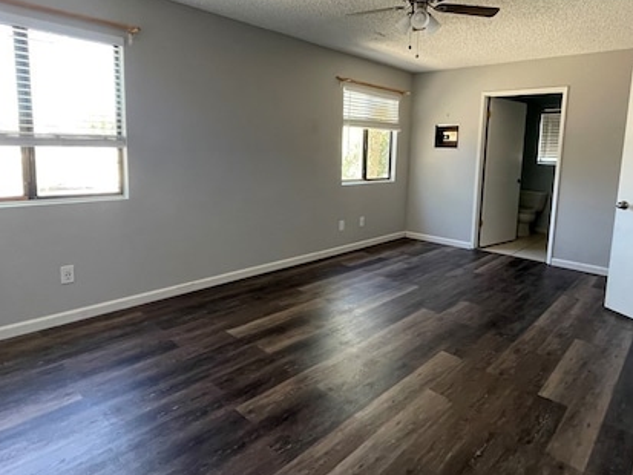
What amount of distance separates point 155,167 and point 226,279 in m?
1.25

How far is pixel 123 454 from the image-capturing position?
6.17ft

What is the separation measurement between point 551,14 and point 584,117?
1.69 m

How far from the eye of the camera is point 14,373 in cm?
249

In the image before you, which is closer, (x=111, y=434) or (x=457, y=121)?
(x=111, y=434)

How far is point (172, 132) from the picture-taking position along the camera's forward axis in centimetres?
334

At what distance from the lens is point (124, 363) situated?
8.49 feet

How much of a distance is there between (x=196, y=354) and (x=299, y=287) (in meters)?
1.39

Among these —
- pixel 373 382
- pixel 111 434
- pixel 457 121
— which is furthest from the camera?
pixel 457 121

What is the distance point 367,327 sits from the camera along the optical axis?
3072 mm

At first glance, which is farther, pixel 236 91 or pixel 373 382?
pixel 236 91

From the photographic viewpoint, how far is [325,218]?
483cm

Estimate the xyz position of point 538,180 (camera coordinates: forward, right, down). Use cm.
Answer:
(626, 363, -95)

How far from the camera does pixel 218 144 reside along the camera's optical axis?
12.0 feet

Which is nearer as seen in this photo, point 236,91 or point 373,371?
point 373,371

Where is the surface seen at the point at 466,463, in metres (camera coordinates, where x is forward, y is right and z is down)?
(1.80, 0.66, 0.96)

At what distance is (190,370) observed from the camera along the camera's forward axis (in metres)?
2.51

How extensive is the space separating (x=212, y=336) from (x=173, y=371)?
45 cm

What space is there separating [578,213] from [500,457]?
11.6 ft

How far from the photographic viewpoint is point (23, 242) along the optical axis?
2826 mm

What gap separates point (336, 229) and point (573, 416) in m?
3.28

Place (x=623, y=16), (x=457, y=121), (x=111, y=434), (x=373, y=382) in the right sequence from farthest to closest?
1. (x=457, y=121)
2. (x=623, y=16)
3. (x=373, y=382)
4. (x=111, y=434)

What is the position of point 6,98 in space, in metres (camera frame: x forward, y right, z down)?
(2.61, -1.94, -0.89)
